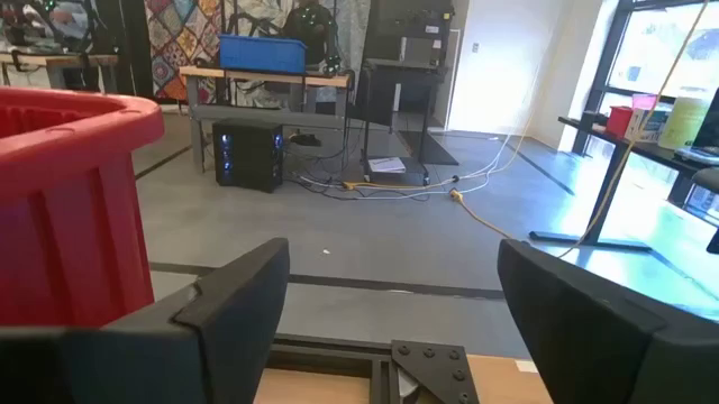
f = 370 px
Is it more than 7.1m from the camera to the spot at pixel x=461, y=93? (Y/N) N
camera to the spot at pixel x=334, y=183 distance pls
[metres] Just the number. 2.94
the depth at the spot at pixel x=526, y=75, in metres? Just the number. 4.69
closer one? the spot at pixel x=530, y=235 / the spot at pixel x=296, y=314 spot at pixel x=296, y=314
